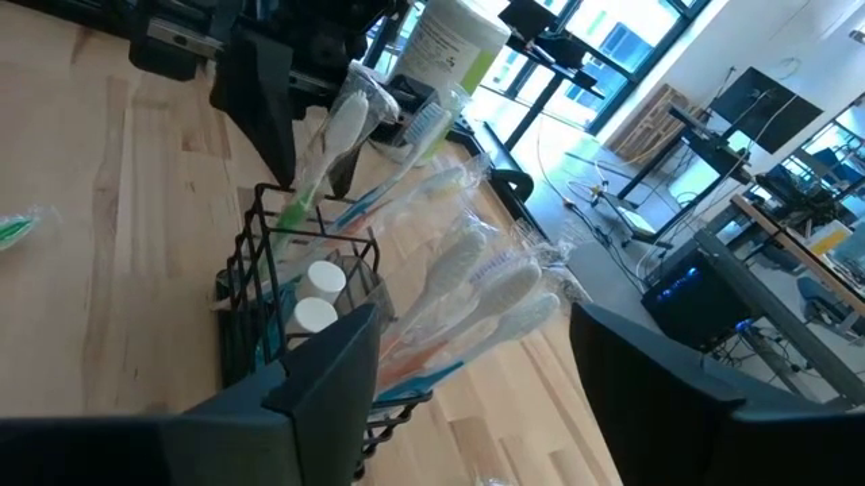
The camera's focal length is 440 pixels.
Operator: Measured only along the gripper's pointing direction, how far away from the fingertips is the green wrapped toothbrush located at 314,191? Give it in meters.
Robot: Roughly 0.131 meters
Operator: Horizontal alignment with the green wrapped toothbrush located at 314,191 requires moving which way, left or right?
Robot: Left
